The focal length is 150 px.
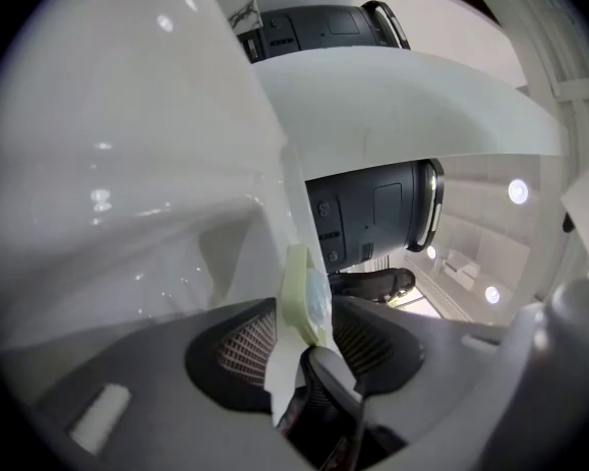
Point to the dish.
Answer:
(308,290)

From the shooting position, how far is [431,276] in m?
4.570

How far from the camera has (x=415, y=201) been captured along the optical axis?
1.654ft

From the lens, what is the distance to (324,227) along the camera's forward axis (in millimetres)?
562

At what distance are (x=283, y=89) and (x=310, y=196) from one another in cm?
35.4

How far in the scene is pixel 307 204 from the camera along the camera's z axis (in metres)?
0.202

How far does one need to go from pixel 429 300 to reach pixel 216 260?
7.108 m

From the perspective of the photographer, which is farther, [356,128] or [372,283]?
[372,283]

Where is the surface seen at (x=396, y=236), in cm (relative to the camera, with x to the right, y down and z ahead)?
(44.7, 0.9, 59.6)

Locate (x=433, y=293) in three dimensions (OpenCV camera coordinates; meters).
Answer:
(5.111, 2.247, 4.281)

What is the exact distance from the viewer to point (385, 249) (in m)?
0.637

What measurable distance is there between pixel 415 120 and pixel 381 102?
0.063m

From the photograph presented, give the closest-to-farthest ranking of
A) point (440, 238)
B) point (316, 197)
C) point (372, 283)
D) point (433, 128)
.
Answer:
1. point (433, 128)
2. point (316, 197)
3. point (372, 283)
4. point (440, 238)

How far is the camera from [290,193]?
0.602 feet

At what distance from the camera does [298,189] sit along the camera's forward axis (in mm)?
189

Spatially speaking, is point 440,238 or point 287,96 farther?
point 440,238

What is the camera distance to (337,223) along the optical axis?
554 mm

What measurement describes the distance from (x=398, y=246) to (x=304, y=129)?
0.680 m
